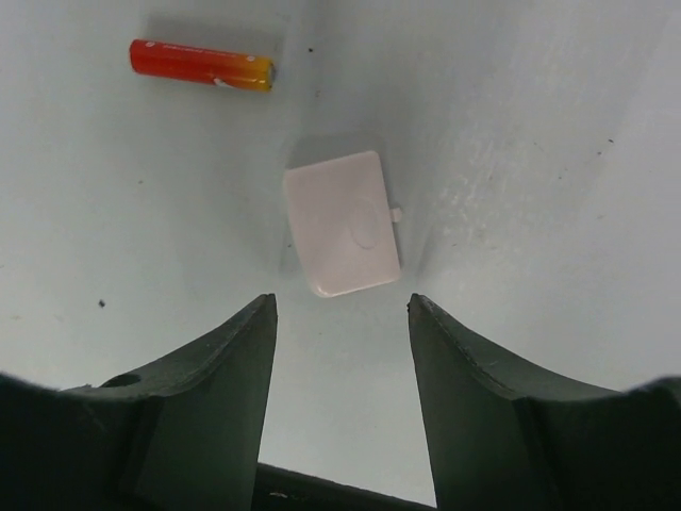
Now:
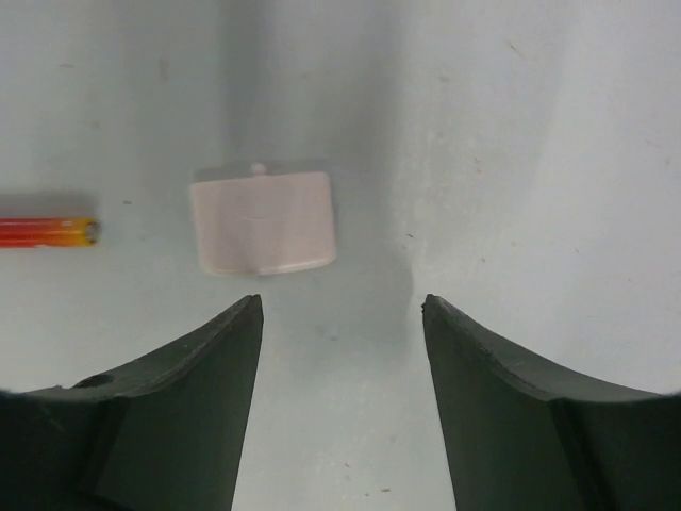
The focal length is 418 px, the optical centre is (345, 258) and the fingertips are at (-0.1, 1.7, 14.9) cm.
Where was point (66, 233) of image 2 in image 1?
[248, 70]
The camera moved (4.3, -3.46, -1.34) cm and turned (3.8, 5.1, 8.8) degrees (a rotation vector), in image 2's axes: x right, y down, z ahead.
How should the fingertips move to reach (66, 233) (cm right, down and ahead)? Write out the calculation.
In image 1: (248, 70)
Lens distortion: small
With the camera's turn undone = (248, 70) rotated by (-3.8, -5.1, -8.8) degrees = (185, 117)
Disparity in x = 185 - 66 = 119 px
Pixels from centre = 185 - 345 = -160 px
Depth = (focal length · move right - pixels from centre · move ahead) / disparity = (418 · 4.3 - (-160) · (-1.34)) / 119 = (1797.4 - 214.4) / 119 = 1583 / 119 = 13.3 cm
Right of the camera ≈ -9.0 cm
Down from the camera ≈ -0.8 cm
From the fingertips = (right, down, depth) - fingertips = (-9.0, -0.8, 13.3) - (-0.1, 1.7, 14.9) = (-8.9, -2.5, -1.6) cm
Between the fingers? no
